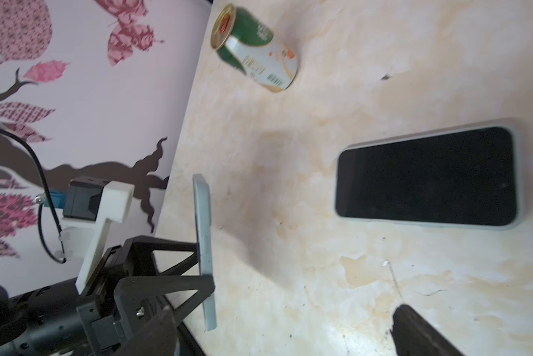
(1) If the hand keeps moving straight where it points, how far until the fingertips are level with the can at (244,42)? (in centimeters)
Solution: About 27.4 cm along the axis.
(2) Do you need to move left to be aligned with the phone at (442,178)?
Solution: No
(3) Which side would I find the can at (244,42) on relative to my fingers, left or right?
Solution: For the can at (244,42), it's left.
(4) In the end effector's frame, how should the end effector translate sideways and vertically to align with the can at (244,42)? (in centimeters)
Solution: The gripper should go 5.3 cm to the left and 9.8 cm up.
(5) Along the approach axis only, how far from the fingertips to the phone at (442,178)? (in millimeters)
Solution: About 120 mm.
